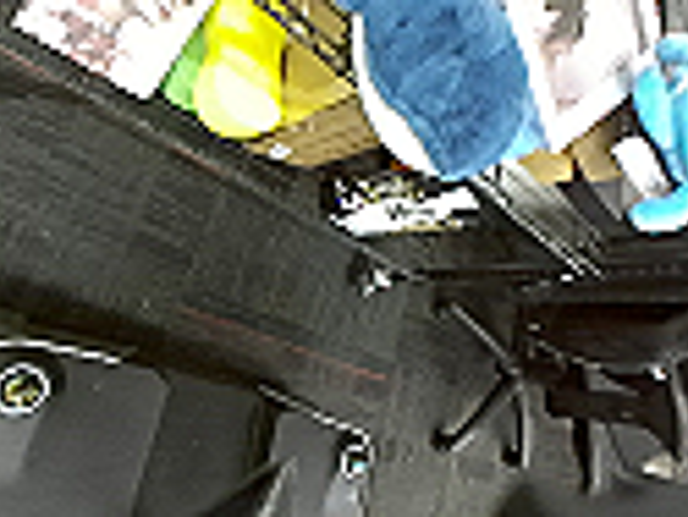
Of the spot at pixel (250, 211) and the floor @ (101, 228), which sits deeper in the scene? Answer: the spot at pixel (250, 211)
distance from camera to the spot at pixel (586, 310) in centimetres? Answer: 118.4 centimetres
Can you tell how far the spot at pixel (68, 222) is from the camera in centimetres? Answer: 86.5 centimetres
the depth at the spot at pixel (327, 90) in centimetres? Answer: 65.7 centimetres
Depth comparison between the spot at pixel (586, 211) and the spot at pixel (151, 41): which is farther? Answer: the spot at pixel (586, 211)
